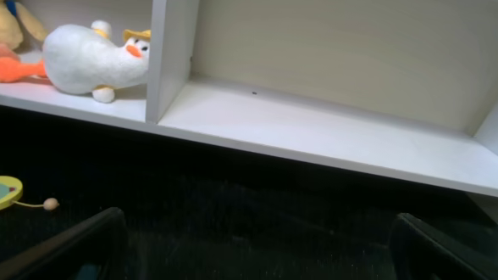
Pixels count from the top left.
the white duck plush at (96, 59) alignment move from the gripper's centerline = left: 16.5 cm / up: 0.5 cm
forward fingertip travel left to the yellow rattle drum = 12.9 cm
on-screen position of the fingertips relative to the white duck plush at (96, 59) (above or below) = below
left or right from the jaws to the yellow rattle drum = left
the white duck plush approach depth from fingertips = 19.8 cm
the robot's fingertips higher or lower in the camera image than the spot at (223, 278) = higher
